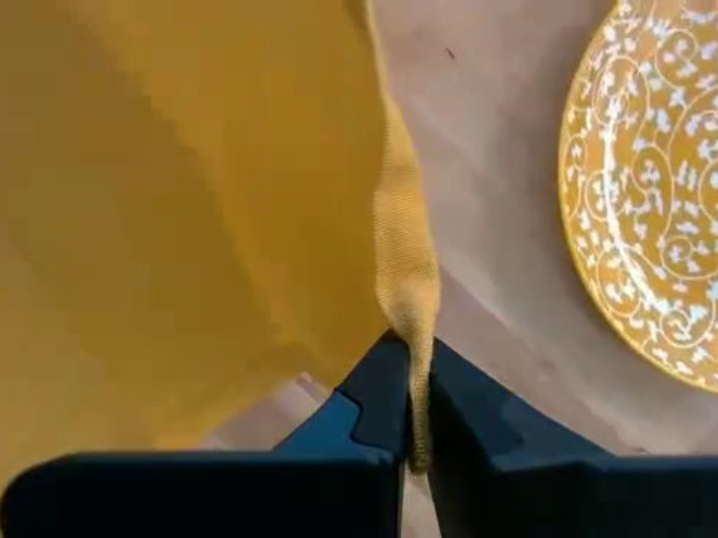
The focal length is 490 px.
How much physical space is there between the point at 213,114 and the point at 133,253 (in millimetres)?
71

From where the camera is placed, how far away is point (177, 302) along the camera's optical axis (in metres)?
0.22

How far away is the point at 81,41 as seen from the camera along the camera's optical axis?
20.7cm

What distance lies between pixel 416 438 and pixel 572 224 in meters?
0.16

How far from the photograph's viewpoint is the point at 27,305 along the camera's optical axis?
21.5 centimetres

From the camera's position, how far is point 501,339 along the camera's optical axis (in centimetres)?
23.9

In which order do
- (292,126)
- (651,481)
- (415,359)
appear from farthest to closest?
(292,126) → (415,359) → (651,481)

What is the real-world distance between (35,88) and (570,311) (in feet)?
0.87

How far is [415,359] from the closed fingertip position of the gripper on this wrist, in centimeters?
1.9

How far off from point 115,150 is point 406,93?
0.433 ft

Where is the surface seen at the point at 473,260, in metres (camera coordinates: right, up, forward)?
(0.056, 0.004, 0.234)

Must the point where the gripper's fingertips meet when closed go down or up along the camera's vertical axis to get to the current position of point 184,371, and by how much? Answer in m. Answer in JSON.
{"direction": "down", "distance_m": 0.029}

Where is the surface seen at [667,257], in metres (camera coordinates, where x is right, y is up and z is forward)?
(0.150, 0.005, 0.232)

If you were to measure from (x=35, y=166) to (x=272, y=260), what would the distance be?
109 millimetres

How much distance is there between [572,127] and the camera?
21.1cm

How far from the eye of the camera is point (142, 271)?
217 millimetres

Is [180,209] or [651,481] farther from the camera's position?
[180,209]

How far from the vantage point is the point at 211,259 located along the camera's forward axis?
0.22 metres

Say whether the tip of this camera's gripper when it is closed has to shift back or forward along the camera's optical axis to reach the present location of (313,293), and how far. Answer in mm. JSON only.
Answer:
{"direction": "forward", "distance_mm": 112}

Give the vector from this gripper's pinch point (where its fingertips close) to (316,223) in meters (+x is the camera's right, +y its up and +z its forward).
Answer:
(-0.031, 0.039, 0.105)

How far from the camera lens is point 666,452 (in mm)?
260

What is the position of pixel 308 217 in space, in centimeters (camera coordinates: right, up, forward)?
(-2.2, 2.3, 21.5)

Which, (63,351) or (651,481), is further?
(63,351)

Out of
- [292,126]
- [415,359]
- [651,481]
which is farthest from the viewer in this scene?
[292,126]

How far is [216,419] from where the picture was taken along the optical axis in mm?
229

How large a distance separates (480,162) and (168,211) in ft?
0.48
